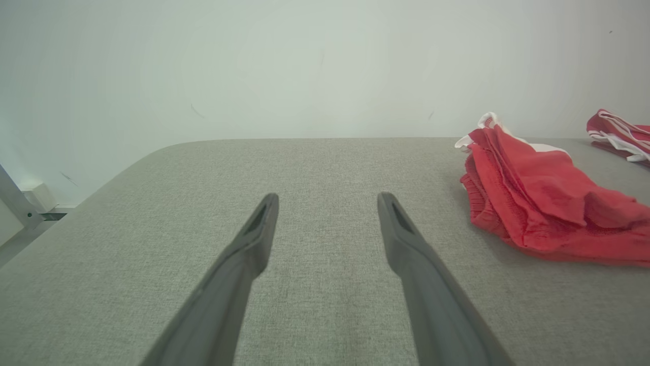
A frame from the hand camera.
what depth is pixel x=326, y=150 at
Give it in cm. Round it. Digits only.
41
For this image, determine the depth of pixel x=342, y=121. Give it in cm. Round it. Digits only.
63
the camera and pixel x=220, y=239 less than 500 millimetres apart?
yes
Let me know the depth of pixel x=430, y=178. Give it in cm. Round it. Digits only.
32
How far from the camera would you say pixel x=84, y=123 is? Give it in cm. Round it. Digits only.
61
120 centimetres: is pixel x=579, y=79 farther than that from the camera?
no
